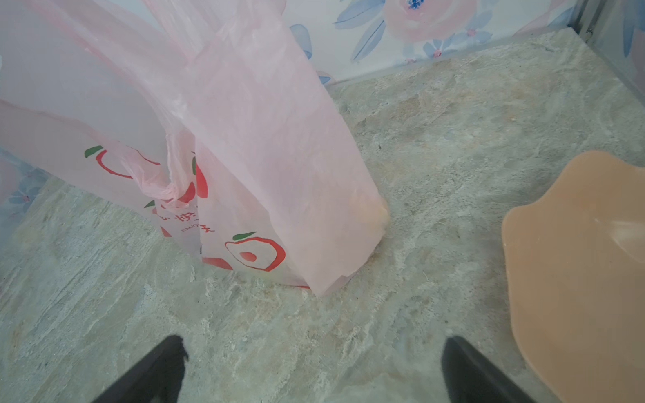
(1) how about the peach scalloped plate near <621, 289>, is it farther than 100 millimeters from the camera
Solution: Yes
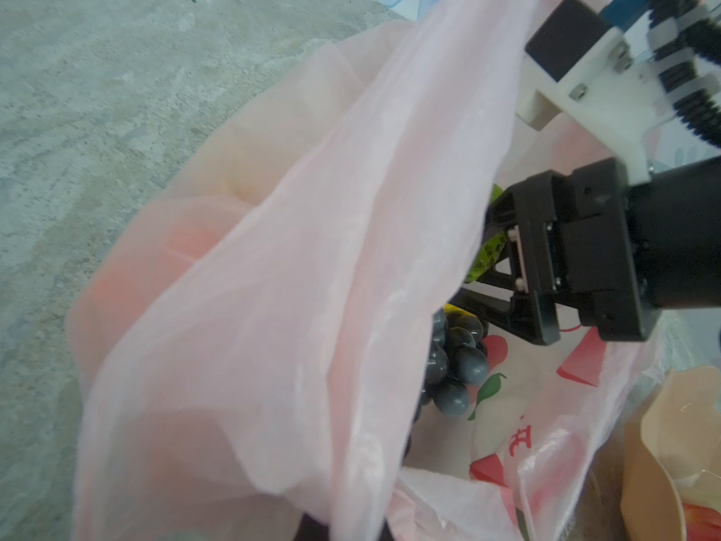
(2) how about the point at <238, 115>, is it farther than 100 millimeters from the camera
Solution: Yes
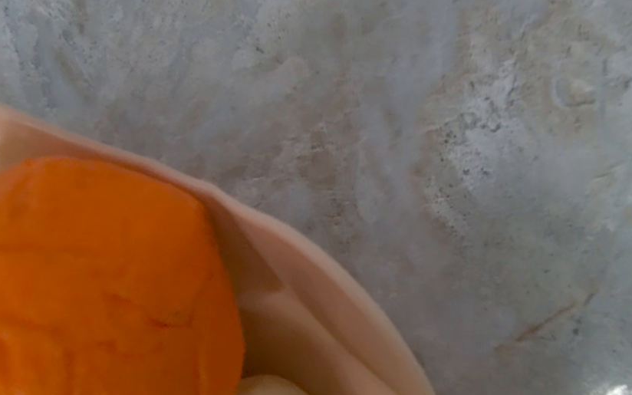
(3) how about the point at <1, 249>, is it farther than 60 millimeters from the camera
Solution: Yes
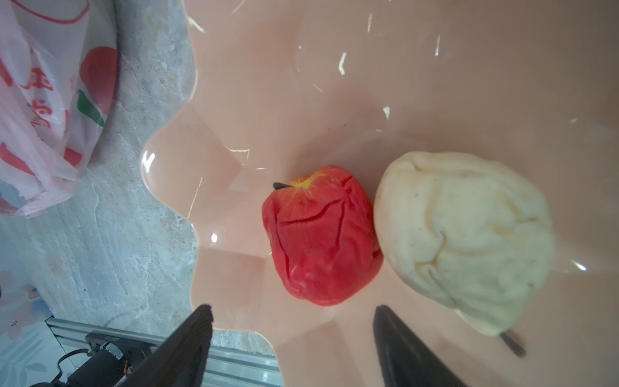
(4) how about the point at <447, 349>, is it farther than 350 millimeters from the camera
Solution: No
